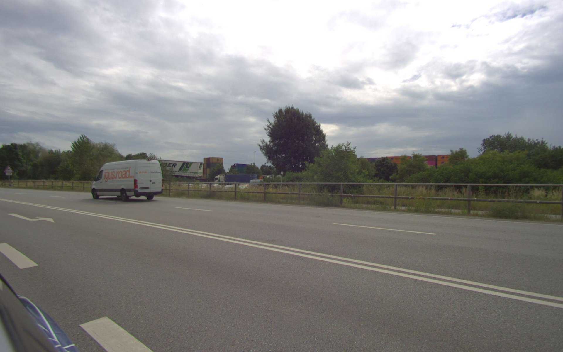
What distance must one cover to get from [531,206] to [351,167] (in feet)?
36.0

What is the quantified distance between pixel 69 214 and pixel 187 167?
53.8 meters

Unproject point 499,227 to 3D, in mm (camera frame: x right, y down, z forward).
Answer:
(6321, 1445, 8329)

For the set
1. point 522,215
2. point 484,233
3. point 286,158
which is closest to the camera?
point 484,233

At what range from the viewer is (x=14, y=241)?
281 inches

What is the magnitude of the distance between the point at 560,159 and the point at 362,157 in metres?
19.2

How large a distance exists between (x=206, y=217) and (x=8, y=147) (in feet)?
238

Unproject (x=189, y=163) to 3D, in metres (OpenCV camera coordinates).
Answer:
(-19.49, -2.54, 65.03)

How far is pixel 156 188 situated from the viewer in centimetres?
1758

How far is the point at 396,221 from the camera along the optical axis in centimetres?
939

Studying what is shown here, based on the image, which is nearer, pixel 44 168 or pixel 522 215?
pixel 522 215

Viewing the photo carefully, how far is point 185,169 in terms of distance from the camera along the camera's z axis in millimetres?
65180

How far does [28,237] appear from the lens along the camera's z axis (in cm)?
763

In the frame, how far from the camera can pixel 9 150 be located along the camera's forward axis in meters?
60.2

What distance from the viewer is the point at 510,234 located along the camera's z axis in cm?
729

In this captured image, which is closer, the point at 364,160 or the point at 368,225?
the point at 368,225

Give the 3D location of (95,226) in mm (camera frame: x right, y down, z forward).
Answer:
(-5821, 1581, 9353)

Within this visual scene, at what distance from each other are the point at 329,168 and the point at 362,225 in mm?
12368

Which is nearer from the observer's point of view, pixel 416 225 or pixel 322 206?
pixel 416 225

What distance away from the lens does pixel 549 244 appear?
6.13m

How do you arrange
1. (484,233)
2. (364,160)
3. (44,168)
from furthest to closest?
(44,168), (364,160), (484,233)

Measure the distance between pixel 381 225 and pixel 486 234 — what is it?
2.51 metres

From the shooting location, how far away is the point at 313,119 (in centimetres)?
4611
